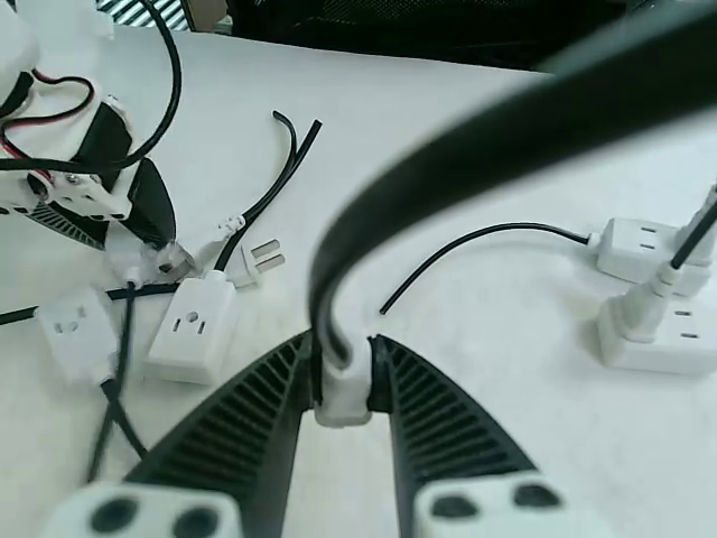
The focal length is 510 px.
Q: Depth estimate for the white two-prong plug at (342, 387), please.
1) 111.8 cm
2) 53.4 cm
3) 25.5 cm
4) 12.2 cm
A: 4
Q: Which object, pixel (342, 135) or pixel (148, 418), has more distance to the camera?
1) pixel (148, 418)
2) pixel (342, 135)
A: 2
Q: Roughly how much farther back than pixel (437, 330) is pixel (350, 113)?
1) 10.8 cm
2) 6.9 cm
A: 1
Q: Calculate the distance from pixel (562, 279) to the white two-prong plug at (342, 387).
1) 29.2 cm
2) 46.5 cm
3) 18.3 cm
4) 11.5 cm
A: 3
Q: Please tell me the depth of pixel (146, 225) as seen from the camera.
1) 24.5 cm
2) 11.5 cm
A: 1
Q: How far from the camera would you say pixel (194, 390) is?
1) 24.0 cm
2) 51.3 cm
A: 1
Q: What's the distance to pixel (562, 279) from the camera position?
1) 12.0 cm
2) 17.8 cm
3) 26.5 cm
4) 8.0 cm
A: 3
